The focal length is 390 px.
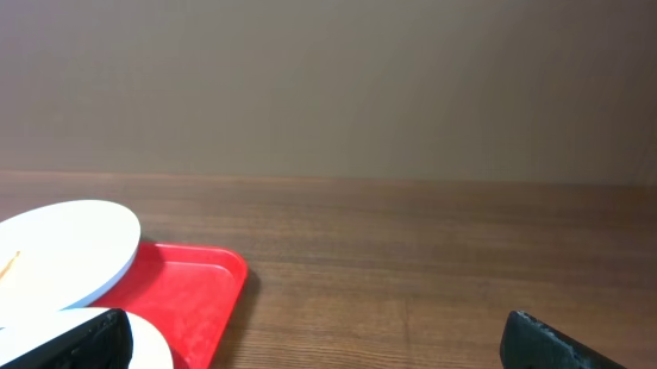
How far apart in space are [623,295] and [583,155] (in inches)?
11.24

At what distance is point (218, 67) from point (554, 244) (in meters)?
0.505

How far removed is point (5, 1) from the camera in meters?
0.534

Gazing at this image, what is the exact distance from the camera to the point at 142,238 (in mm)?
462

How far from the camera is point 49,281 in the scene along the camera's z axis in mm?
373

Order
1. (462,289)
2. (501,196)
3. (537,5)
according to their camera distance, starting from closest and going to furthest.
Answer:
(462,289) < (537,5) < (501,196)

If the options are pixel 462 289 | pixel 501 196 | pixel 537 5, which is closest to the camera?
pixel 462 289

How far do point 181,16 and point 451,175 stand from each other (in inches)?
18.52

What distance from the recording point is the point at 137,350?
0.290 metres

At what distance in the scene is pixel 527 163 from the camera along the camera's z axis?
612 mm

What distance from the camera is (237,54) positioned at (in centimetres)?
55.5

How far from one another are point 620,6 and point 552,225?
29.8 centimetres

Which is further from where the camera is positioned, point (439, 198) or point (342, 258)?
point (439, 198)

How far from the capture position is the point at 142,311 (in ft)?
1.135

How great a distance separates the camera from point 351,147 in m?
0.612

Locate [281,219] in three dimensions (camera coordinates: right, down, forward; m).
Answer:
(-0.063, 0.047, 0.510)

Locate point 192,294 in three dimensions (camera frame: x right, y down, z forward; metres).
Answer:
(-0.132, 0.106, 0.368)

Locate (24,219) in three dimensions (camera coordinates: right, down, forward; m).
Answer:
(-0.344, 0.040, 0.422)

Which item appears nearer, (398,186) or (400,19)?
(400,19)

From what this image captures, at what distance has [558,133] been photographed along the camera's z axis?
589 mm

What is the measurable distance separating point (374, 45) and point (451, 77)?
0.121m

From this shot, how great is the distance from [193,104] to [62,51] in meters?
0.206

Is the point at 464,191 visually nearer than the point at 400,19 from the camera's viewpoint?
No
